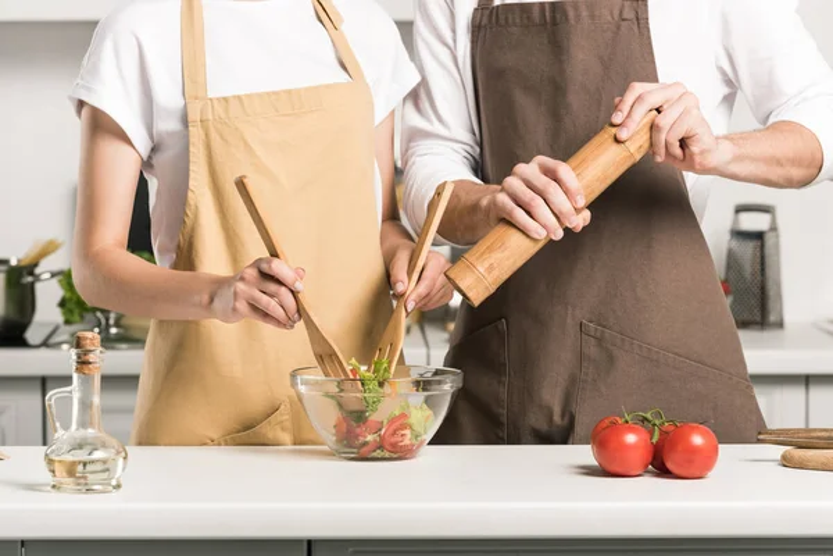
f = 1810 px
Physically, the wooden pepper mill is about 0.30m in length.
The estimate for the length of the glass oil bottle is 0.16m.
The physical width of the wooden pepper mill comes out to 0.05m.
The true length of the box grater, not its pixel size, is 0.25m.
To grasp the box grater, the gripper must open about 0.11m.
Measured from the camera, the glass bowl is 1.99m away.
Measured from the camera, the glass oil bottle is 1.85m away.
